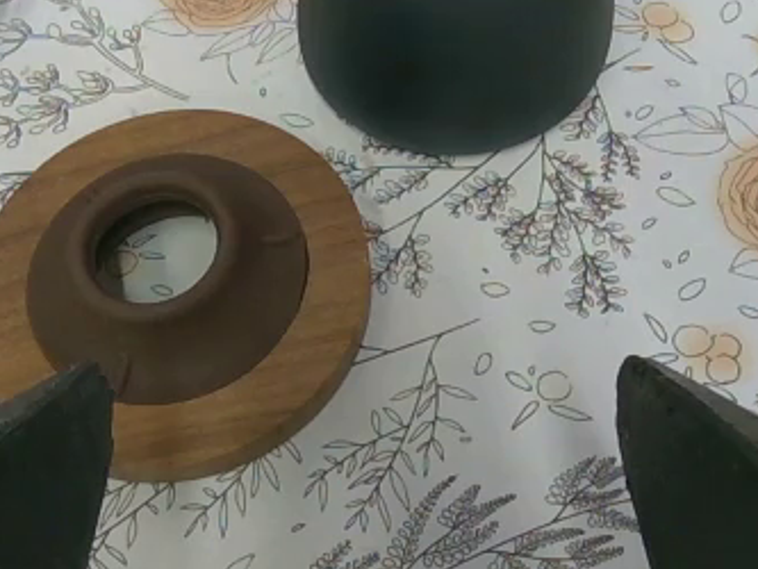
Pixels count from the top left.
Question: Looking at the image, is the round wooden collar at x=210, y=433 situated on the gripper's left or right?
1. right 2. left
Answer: 2. left

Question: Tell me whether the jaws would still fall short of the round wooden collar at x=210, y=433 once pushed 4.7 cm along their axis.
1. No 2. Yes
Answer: 1. No

